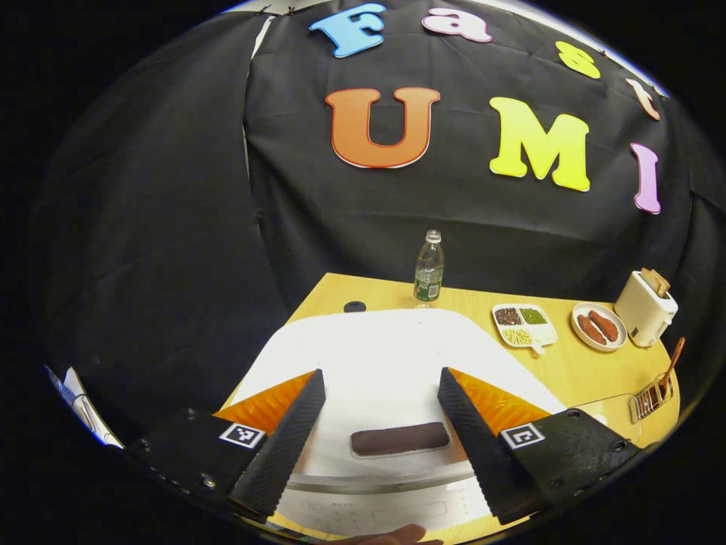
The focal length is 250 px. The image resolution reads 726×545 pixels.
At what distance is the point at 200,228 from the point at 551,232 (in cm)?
104.0

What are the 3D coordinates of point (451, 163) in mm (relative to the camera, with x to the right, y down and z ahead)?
(234, -344, 573)

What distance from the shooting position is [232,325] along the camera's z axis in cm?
72.8

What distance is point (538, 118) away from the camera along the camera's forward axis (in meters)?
0.419

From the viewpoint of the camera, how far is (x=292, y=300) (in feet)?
3.064

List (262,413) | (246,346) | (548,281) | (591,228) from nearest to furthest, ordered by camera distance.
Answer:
(262,413) → (591,228) → (548,281) → (246,346)

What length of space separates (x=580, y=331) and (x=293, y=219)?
3.045ft

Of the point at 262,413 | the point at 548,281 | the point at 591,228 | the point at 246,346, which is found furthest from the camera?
the point at 246,346

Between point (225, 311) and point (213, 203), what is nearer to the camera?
point (213, 203)

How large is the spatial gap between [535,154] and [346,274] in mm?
754

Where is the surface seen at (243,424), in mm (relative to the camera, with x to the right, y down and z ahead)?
(-57, 77, 79)

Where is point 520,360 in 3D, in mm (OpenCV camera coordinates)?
(324, 212, 395)

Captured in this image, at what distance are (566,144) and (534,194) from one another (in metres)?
0.241

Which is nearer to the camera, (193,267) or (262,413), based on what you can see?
(262,413)

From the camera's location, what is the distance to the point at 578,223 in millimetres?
516

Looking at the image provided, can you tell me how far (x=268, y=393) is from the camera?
0.114 m

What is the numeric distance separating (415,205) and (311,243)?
37.4 cm

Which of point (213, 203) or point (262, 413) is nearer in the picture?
point (262, 413)

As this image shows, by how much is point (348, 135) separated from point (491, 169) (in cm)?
42.2

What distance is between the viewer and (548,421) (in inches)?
2.26

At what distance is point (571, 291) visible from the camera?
0.628 metres

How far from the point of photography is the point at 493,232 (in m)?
0.634

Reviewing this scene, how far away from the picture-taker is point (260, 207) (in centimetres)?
71.7
